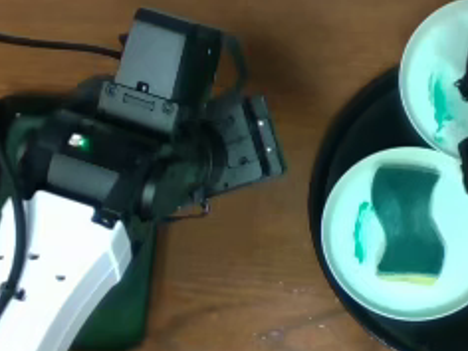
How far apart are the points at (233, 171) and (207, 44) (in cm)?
12.9
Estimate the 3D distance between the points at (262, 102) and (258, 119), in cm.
1.4
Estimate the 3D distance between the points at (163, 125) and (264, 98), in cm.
15.0
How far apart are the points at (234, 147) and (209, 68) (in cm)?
10.3
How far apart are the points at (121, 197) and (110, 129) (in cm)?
4.9
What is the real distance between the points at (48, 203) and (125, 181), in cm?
4.2
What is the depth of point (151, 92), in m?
0.549
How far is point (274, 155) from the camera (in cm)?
68.2
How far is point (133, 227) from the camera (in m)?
0.509
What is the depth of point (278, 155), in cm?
68.1
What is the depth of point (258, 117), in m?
0.689
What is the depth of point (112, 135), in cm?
51.0
